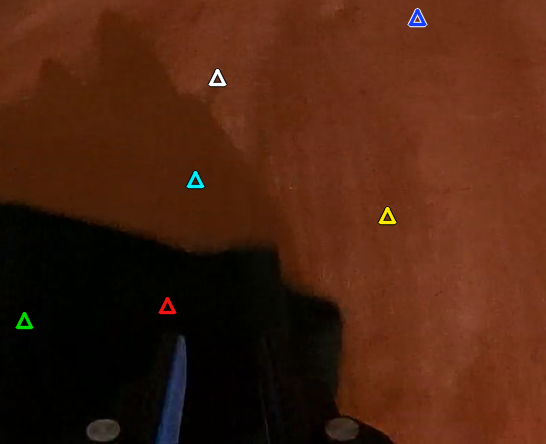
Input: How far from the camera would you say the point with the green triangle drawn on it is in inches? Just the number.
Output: 6.8
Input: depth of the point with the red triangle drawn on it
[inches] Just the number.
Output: 6.8
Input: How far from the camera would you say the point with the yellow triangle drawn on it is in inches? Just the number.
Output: 7.2
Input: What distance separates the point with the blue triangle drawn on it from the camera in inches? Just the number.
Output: 9.1
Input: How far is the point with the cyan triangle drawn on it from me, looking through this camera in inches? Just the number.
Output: 7.9
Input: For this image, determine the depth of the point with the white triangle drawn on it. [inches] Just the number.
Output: 8.9
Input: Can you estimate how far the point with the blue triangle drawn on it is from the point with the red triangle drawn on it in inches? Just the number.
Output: 8.2
